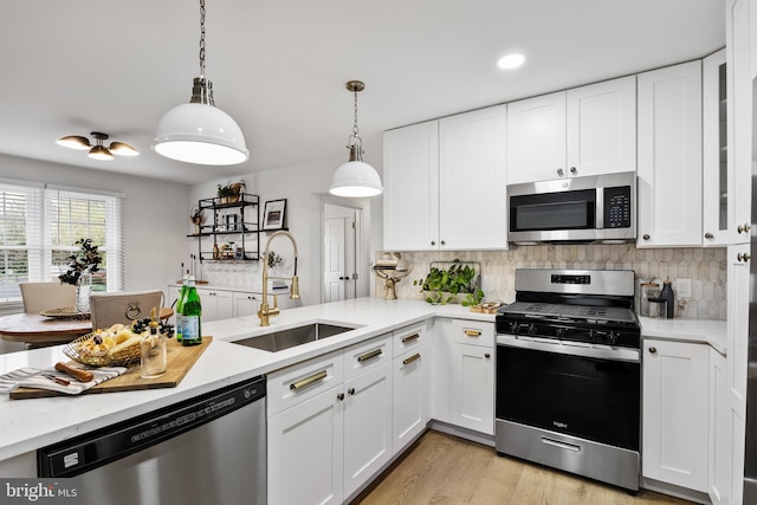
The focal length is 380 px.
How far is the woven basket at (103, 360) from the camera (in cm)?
125.5
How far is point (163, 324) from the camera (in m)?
1.33
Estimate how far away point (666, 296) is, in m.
2.27
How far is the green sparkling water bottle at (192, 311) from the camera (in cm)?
157.0
